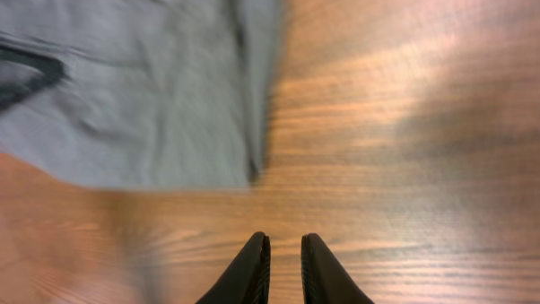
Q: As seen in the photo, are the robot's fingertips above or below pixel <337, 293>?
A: The robot's fingertips appear above pixel <337, 293> in the photo.
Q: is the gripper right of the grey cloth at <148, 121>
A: Yes.
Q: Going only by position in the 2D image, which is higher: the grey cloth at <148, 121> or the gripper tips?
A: In the 2D image, the grey cloth at <148, 121> appears higher than the gripper tips.
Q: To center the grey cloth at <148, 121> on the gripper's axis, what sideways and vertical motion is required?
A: The alignment correction needed for the grey cloth at <148, 121> in the gripper's own frame is 17.9 centimeters left and 6.2 centimeters down.
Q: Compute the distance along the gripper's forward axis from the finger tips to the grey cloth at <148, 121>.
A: Ignoring sideways offset, the grey cloth at <148, 121> is ahead of the fingertips along the tool axis by 28.1 centimeters.
